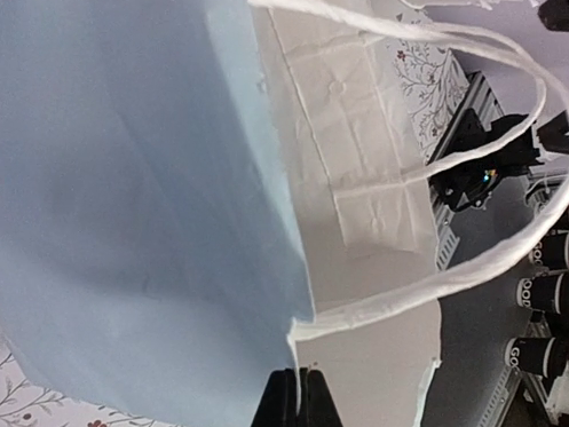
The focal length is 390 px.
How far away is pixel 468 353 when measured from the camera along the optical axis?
0.599 meters

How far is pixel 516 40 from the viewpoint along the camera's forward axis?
0.578 metres

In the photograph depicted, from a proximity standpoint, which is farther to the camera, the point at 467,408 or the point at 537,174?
the point at 537,174

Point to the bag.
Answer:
(126,171)

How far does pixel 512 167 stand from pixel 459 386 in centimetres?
37.6

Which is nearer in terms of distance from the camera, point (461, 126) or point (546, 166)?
point (461, 126)

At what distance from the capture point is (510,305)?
2.255 ft

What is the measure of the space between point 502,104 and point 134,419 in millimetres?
830

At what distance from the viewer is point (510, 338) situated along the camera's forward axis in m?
0.691

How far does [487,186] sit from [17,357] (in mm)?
662

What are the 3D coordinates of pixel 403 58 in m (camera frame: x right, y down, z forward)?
(0.180, -0.233, 0.540)

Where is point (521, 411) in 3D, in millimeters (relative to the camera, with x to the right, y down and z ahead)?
(573, 497, 755)

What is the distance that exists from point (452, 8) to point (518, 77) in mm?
191

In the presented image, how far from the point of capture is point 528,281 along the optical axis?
698 mm

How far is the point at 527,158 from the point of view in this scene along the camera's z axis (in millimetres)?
465

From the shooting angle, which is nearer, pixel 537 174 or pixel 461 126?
pixel 461 126

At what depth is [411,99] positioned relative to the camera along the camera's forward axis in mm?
539

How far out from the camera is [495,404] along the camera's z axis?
664 mm
